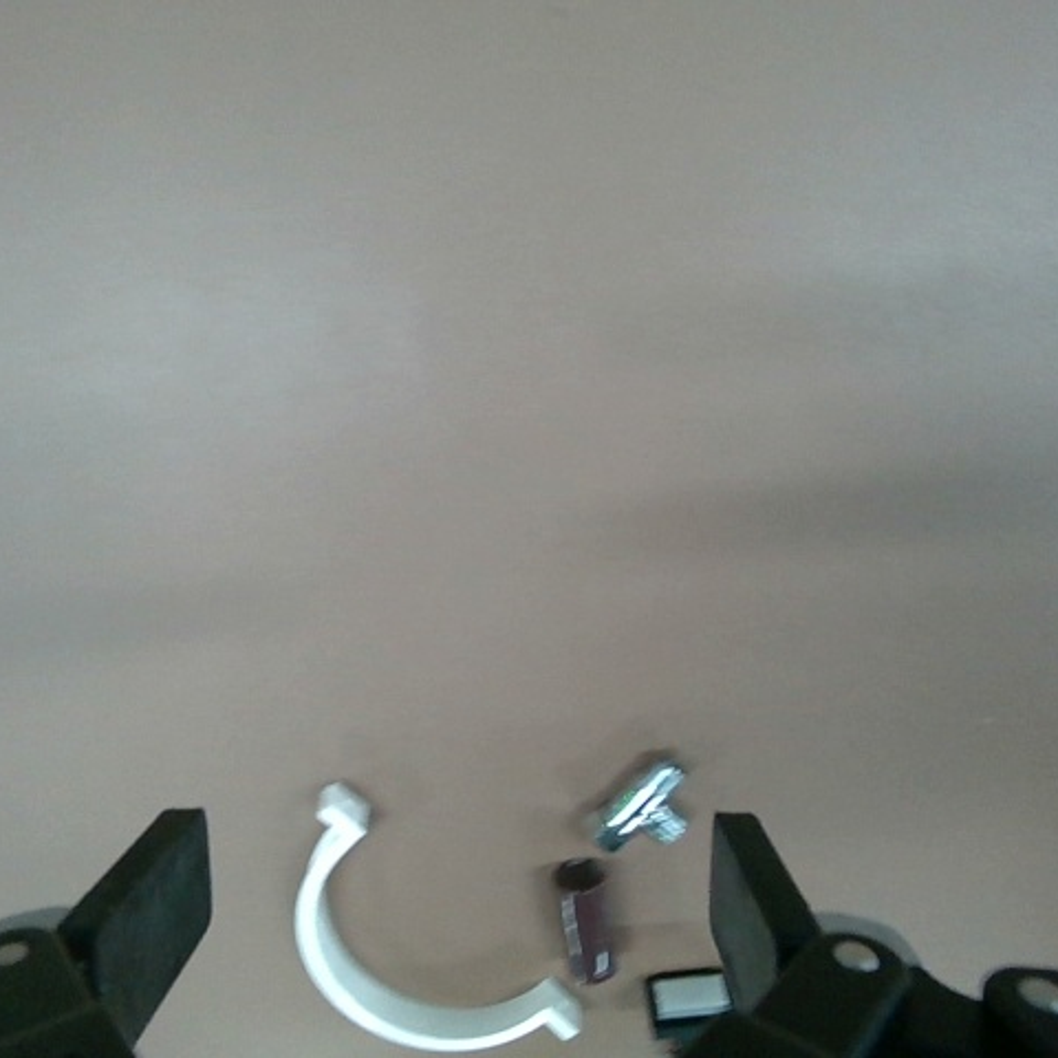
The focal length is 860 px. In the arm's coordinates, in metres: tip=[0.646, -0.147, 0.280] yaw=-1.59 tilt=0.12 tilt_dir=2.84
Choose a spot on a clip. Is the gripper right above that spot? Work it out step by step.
Clip: pixel (380, 1006)
Going straight down, the gripper lands at: (511, 551)
Gap right in the image ≈ -0.082 m
Gap up in the image ≈ -0.271 m
Image right, in the arm's axes = (cos(yaw), sin(yaw)) = (cos(-1.59), sin(-1.59)) = (-0.019, -1.000)
Image up, in the arm's axes = (-sin(yaw), cos(yaw)) = (1.000, -0.019)
Move = gap right · image right + gap up · image up = -0.082 · (-0.019, -1.000) + (-0.271) · (1.000, -0.019) = (-0.269, 0.087) m
Target = tip + move = (0.646, -0.147) + (-0.269, 0.087) = (0.377, -0.060) m
Length of the move = √((-0.269)² + 0.087²) = 0.283 m
Lined up (within 0.02 m)? 0.283 ≥ 0.02, so no
